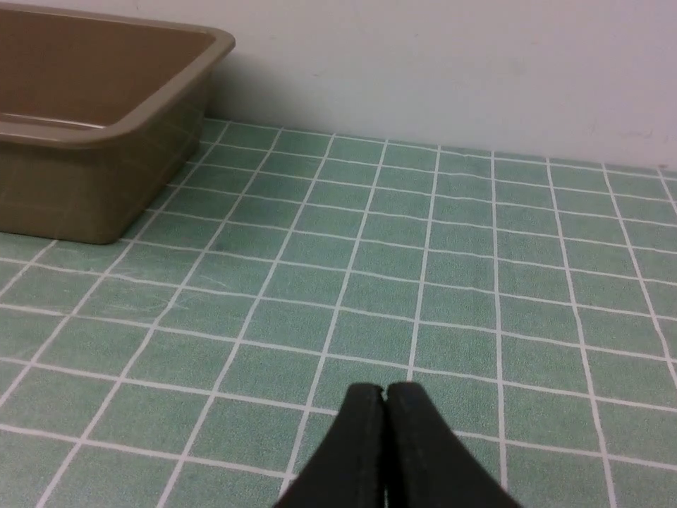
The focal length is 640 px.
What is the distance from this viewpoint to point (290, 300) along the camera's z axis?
390mm

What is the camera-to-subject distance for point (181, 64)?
1.751ft

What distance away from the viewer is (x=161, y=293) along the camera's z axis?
385 mm

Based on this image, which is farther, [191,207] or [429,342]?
[191,207]

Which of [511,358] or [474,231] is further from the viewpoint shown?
[474,231]

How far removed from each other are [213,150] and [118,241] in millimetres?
150

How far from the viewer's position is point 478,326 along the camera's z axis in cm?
38.6

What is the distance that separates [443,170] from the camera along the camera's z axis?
1.811 ft

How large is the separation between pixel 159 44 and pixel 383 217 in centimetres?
23.4

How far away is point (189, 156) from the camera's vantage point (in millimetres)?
530

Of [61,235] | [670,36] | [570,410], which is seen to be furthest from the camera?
[670,36]

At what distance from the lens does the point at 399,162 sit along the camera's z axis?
55.7cm

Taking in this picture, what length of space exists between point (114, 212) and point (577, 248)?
0.324 meters

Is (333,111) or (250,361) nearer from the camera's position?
(250,361)

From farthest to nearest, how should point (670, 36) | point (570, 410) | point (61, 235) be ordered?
point (670, 36) > point (61, 235) > point (570, 410)

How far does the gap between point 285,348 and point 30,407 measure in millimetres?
128

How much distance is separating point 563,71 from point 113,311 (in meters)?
0.410

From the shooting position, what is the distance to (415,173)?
0.542m

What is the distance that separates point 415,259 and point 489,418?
0.138 meters

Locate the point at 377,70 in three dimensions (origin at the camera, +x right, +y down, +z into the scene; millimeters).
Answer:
(34, -161, 562)

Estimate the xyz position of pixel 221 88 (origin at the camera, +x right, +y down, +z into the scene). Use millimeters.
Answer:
(-107, -152, 592)

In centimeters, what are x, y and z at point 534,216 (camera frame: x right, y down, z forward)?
(15.4, -2.9, 49.9)

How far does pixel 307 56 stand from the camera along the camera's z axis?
0.562 metres
